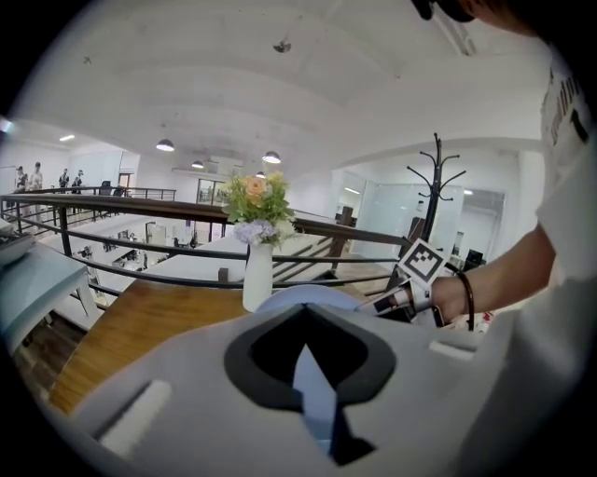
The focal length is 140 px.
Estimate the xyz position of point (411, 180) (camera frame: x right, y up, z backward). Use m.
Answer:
(2.856, 1.428, -2.901)

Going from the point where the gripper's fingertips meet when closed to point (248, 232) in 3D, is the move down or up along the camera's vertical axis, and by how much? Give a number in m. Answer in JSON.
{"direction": "up", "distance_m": 0.060}

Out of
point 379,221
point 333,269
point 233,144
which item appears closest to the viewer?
point 333,269

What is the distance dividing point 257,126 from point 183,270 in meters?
4.248

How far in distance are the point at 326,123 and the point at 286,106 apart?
1134 mm

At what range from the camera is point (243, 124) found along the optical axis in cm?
338.8

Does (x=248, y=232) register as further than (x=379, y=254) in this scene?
No

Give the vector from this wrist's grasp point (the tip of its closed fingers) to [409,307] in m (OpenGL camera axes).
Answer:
(0.185, -0.075, -0.084)

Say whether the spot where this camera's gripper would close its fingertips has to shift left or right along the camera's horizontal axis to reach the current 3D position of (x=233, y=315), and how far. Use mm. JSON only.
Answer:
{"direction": "left", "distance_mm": 214}

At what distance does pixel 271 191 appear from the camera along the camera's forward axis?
31.2 centimetres

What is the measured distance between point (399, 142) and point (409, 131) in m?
0.189

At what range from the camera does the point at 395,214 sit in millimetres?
3374

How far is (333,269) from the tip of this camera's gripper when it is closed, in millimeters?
2775

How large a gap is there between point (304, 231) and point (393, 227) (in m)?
3.674

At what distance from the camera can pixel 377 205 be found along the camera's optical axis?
3.953 metres

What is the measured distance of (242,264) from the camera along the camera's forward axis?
7.284ft

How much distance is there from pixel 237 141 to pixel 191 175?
2.847 meters

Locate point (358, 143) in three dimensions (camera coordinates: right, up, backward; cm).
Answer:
(104.2, 165.4, -214.6)

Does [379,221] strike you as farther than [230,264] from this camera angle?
Yes

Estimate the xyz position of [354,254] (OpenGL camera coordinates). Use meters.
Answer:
(1.647, -0.583, -4.064)

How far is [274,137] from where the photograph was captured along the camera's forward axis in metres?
3.969

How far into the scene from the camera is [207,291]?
1.449 ft

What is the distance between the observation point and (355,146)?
2.218 meters

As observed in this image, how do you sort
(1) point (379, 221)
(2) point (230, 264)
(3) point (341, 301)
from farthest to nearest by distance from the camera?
(1) point (379, 221) > (2) point (230, 264) > (3) point (341, 301)

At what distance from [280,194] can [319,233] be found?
1.645 feet

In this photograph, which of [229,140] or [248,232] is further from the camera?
[229,140]

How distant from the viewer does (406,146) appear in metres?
1.364
